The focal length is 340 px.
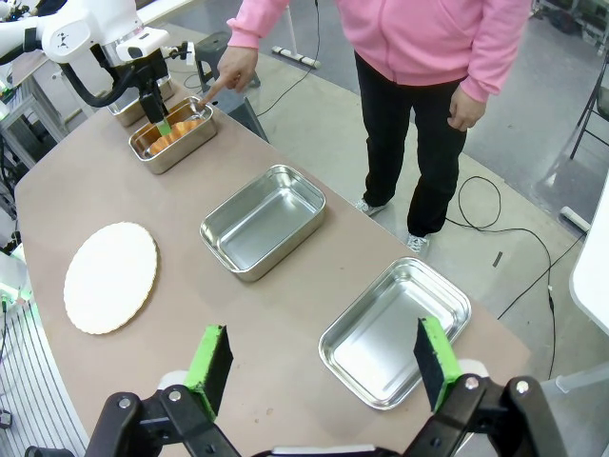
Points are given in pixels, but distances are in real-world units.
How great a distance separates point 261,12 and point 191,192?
1.321 ft

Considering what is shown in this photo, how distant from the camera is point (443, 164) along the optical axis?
1.026 m

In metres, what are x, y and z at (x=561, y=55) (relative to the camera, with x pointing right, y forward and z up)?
(2.348, 2.187, 1.642)

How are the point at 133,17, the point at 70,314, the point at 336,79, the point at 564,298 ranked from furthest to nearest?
the point at 336,79 > the point at 564,298 > the point at 70,314 > the point at 133,17

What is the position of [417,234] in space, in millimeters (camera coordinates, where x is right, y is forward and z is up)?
(485, 1437, 3)

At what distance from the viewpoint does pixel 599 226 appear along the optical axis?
0.477m

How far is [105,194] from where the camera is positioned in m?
0.682

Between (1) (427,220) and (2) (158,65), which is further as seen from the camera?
(1) (427,220)

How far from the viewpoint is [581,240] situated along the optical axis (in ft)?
4.430

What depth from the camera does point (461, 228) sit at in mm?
1497

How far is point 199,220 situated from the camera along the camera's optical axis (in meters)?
0.602

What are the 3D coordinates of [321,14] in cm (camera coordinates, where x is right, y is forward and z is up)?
(15.1, 279.2, 208.8)

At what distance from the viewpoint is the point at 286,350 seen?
462 mm

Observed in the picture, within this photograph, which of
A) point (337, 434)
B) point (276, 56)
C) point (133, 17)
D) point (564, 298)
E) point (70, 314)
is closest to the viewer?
point (337, 434)

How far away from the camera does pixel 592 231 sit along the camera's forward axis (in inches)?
18.68

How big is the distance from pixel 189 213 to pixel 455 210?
1.327 m

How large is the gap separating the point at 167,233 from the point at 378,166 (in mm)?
938

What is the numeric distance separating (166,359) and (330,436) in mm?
269

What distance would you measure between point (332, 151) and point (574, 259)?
140.9 cm

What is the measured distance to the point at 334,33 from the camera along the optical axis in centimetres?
254.3

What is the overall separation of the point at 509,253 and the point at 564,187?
0.634m

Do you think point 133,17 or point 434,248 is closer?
point 133,17

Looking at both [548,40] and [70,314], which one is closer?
[70,314]
